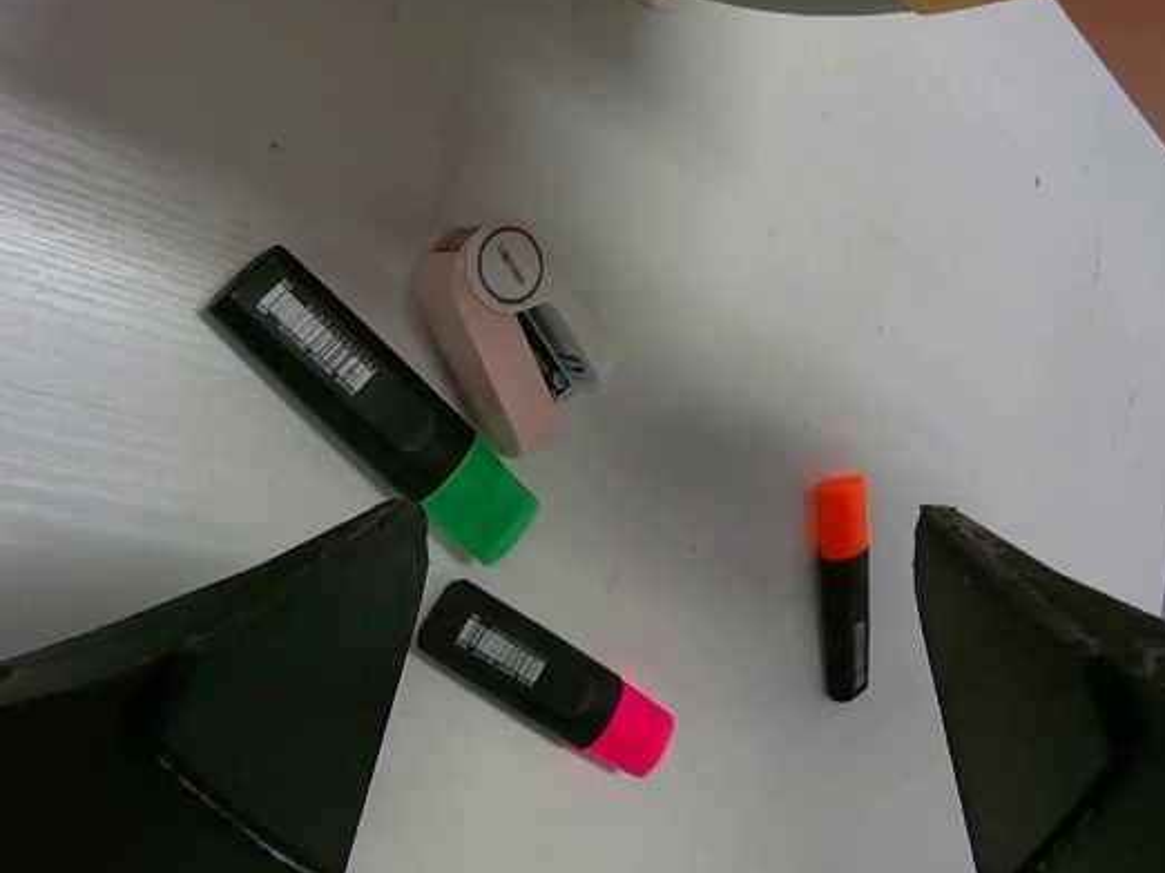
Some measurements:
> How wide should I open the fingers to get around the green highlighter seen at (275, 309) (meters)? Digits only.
0.026
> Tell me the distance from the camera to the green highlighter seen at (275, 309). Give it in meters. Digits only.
0.211
